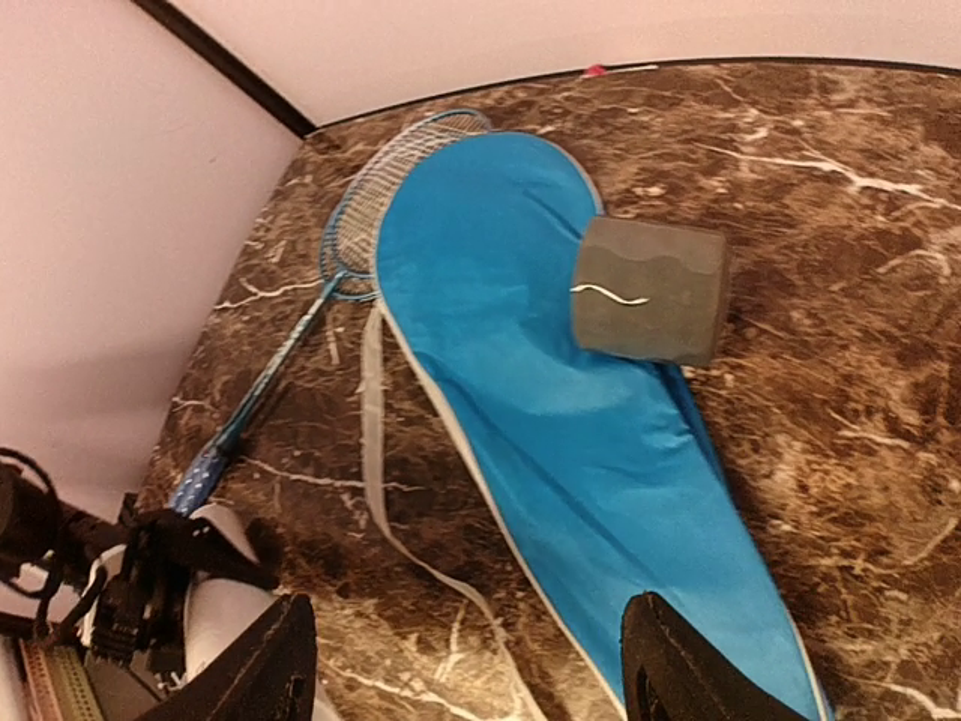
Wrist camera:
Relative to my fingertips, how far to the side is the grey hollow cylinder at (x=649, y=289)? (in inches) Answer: 4.0 inches to the right
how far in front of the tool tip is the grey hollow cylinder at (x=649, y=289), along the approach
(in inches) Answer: ~8.0 inches
